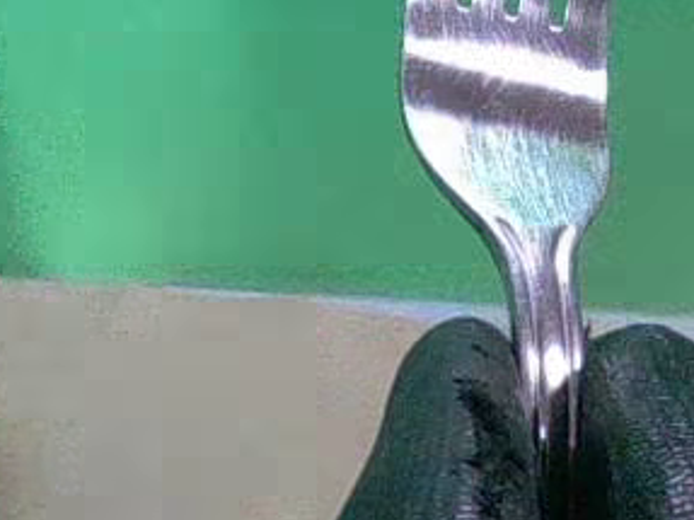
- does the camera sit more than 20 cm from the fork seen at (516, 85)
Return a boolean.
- False
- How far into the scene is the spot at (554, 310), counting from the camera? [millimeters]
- ~99 mm
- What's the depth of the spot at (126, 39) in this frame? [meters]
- ~0.337 m
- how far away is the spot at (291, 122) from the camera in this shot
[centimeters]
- ~34.4 cm
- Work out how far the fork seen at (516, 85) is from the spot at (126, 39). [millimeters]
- ~246 mm
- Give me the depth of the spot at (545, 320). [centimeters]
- ~9.8 cm
